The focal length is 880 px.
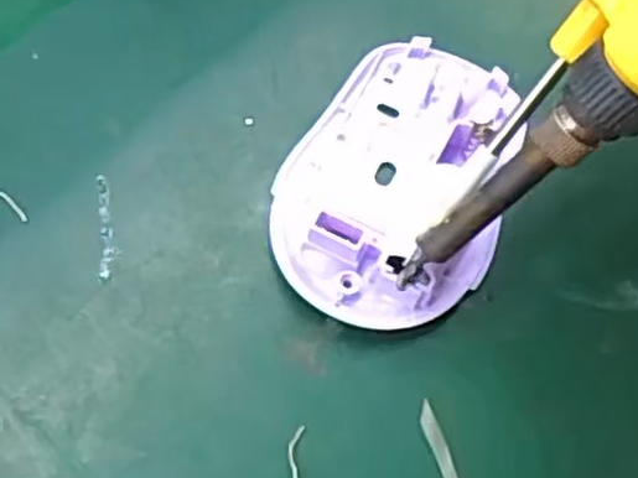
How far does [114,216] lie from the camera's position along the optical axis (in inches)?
9.75

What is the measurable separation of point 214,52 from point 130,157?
0.049 meters

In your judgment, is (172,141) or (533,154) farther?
(172,141)

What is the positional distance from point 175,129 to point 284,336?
7.2cm

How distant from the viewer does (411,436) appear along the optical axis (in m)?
0.233

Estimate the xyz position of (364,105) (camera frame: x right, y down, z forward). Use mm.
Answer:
(14, -41, 270)

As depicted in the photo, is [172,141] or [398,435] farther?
[172,141]

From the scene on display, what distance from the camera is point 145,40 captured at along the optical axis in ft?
0.906

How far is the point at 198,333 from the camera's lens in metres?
0.237

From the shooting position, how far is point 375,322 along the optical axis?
0.236 metres

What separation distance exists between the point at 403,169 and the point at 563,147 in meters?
0.078

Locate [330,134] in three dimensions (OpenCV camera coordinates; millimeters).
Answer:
(3, -32, 263)

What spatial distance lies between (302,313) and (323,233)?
2.5 cm

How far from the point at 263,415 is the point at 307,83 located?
0.346ft

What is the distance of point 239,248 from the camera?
251 mm

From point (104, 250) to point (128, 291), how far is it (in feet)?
0.046

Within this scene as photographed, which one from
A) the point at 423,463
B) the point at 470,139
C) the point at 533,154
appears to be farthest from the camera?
the point at 470,139

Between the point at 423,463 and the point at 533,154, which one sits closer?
the point at 533,154

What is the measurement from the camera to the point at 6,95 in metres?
0.259

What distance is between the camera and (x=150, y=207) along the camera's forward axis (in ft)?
0.824

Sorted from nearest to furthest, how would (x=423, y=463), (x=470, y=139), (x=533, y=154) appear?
(x=533, y=154)
(x=423, y=463)
(x=470, y=139)

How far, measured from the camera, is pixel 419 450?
23.2cm

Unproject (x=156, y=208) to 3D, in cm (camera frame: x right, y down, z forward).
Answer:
(-4.7, -0.9, 25.1)
